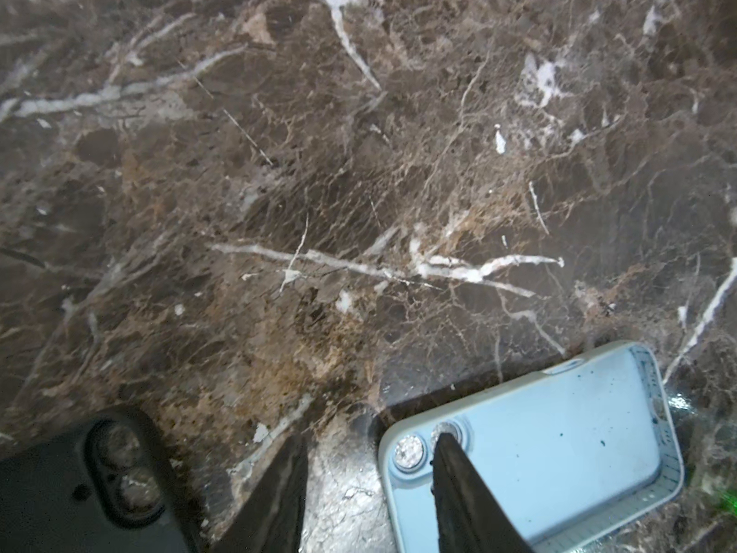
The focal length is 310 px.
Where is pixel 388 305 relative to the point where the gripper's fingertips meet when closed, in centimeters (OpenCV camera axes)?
(0.9, -3.8, 5.0)

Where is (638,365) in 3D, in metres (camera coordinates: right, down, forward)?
(0.144, 0.044, 0.164)

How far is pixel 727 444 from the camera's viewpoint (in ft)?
0.568

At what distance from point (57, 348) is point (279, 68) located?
0.465 feet

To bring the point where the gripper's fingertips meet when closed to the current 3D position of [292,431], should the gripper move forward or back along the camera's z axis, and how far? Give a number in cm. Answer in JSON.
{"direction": "forward", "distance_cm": 3.8}

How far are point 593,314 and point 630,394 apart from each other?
43 mm

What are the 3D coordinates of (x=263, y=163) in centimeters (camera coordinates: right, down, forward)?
(-4.7, -4.7, 13.9)

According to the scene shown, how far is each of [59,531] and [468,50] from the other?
0.857 feet

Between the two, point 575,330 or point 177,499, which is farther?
point 575,330

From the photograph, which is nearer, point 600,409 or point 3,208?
point 3,208

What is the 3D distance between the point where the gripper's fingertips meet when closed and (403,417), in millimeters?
50

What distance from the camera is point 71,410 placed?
0.118 metres

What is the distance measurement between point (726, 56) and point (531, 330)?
222 millimetres

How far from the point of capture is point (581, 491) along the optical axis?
0.152 meters

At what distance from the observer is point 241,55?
14.2 cm

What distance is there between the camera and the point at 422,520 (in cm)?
13.6

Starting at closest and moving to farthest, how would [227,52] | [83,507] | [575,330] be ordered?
[83,507] → [227,52] → [575,330]

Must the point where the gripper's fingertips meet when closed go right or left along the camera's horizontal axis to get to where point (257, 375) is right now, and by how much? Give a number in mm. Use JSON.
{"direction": "left", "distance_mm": 46}

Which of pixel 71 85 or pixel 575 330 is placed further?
pixel 575 330

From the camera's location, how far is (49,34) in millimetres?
128

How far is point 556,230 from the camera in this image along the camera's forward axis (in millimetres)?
164

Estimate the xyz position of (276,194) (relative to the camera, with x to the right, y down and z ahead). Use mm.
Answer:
(-41, -34, 139)

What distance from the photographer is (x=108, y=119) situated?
0.425 feet

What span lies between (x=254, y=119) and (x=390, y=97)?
66mm

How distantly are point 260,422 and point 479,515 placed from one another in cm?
9.6

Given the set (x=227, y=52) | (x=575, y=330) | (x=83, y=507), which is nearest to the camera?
(x=83, y=507)

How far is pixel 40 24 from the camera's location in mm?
128
